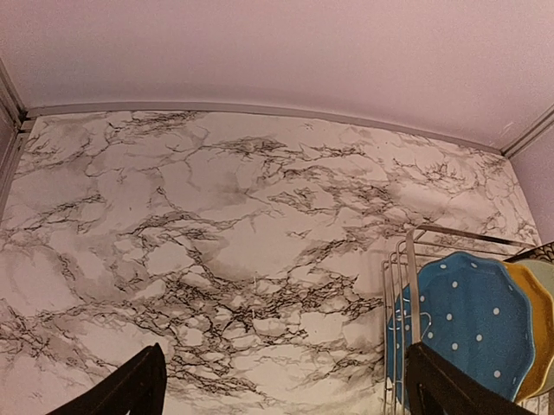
Prompt: Of the two, pixel 152,172 and pixel 237,99, which one is farther back?
Response: I think pixel 237,99.

Prompt: Find the depth of pixel 496,155.
Response: That's 0.634 metres.

Prompt: From the camera, how far is pixel 198,283?
Response: Roughly 0.330 metres from the viewpoint.

Prompt: Would pixel 245,13 be more than 0.2 metres from the camera in this shot?
Response: yes

Prompt: From this vantage point, how far off is pixel 338,155?
Response: Estimated at 0.469 metres.

Prompt: Depth to pixel 408,205, please.
Response: It's 0.463 metres away.

